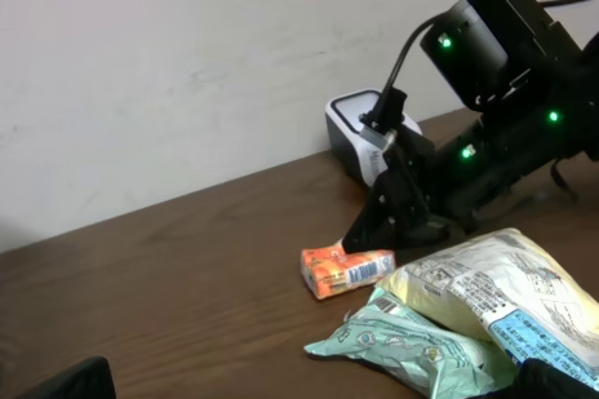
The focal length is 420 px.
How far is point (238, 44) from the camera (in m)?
0.523
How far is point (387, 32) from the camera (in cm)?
58.1
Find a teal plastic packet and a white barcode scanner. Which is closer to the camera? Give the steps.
Teal plastic packet: at (453, 367), depth ≈ 24.3 cm
White barcode scanner: at (364, 167), depth ≈ 48.3 cm
Comparison: 24.3 < 48.3
Closer: teal plastic packet
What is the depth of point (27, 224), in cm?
53.2
